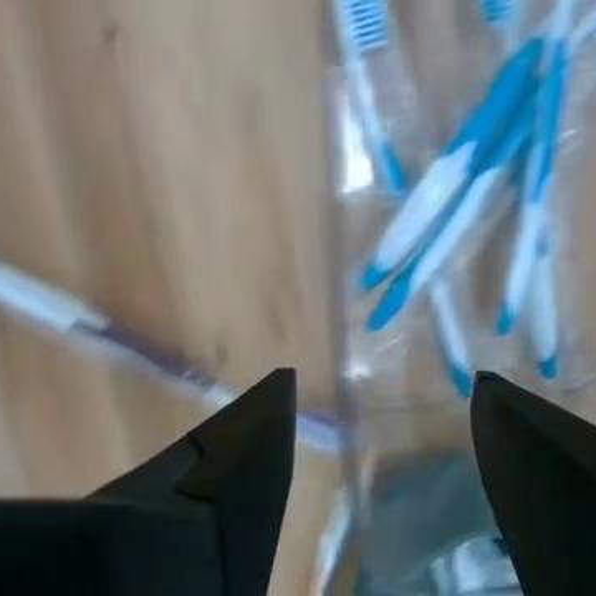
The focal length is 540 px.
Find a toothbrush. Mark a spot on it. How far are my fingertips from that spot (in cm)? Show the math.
Where the fingertips would meet: at (389, 393), depth ≈ 10.9 cm
Toothbrush: at (454, 168), depth ≈ 22.5 cm
Forward = object depth - fingertip depth = 22.5 - 10.9 = 11.6 cm
Right of the fingertips ≈ 3.9 cm
Down from the fingertips ≈ -7.4 cm
Total distance = √(forward² + right² + down²) = √(11.6² + 3.9² + (-7.4)²) = 14.3 cm
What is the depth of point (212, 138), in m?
0.214
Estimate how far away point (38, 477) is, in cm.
23.3
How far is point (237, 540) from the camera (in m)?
0.066
